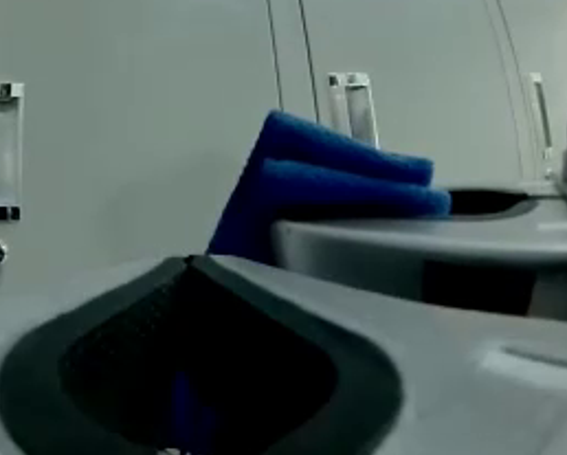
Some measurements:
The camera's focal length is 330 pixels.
> Tell me how far into the scene the doors at (126,73) sits, measured from the camera. Use centimeters. Tell me briefly.
Its depth is about 20.6 cm.
> How far apart are the cloth at (332,181) and the spot at (275,174) in real space, point to point? Use centimeters. Tell me briefly.
1.9 cm or so.
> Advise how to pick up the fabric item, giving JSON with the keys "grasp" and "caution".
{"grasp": "pinch a folded layer near its top edge and lift gently", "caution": "avoid snagging it on the grey edge beneath it"}
> does the spot at (482,132) sit closer to the lens than the spot at (280,163) does
nope
> The cloth at (332,181) is how far from the camera? Use centimeters. Tell me briefly.
Depth: 11.6 cm.
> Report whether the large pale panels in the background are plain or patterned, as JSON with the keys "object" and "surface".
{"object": "background panels", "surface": "plain"}
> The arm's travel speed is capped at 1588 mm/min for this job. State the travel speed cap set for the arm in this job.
The arm's travel speed is capped at 1588 mm/min.
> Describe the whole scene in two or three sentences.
A folded blue cloth is draped over the edge of a smooth grey object with a dark opening. In the foreground is another grey surface with a dark-rimmed opening. Pale grey panels with upright metallic handles stand behind them.
